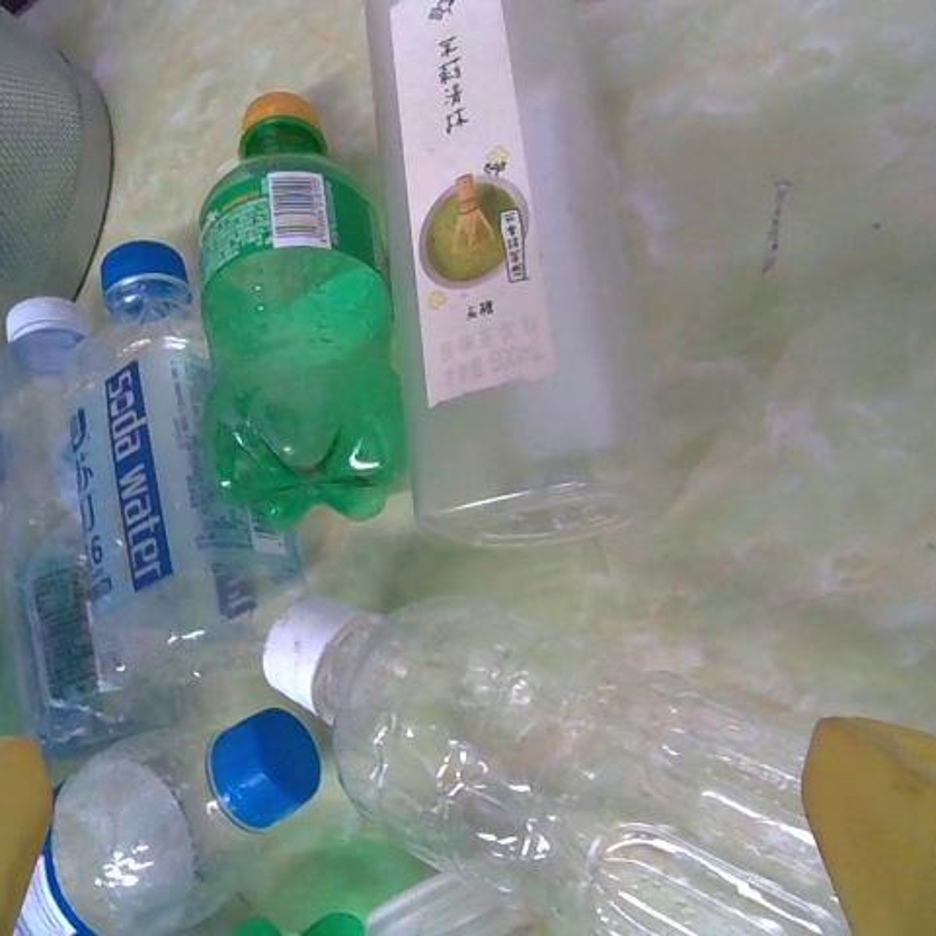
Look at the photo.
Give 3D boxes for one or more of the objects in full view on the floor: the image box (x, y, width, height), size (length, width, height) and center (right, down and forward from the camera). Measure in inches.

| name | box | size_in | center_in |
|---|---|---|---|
| clear bottle blue cap | [209, 708, 113, 123] | [1.1, 0.9, 1.6] | [-2.1, 3.5, 8.8] |

